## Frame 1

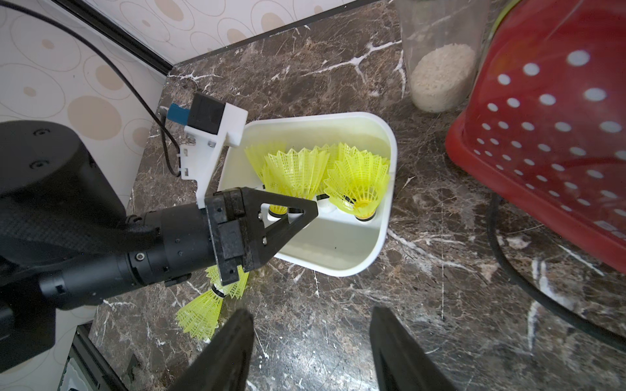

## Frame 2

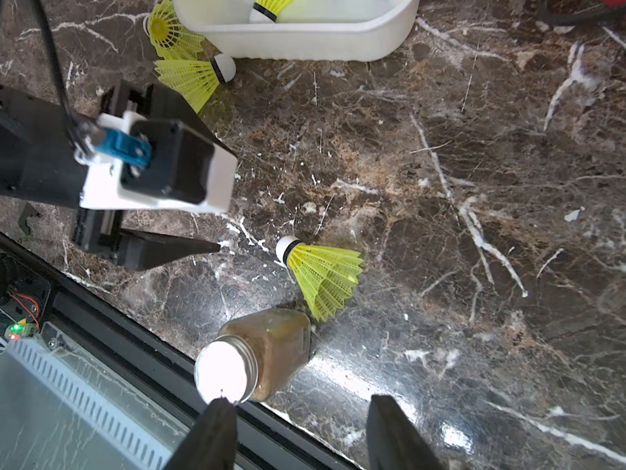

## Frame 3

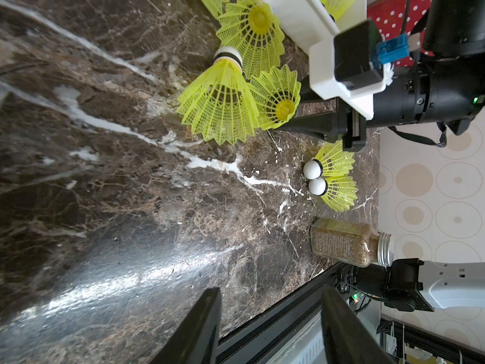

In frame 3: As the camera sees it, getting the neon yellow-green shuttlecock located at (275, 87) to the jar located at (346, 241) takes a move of 11 centimetres right, 17 centimetres down and 9 centimetres forward.
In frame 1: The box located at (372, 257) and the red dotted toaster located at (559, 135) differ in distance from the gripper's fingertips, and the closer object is the box.
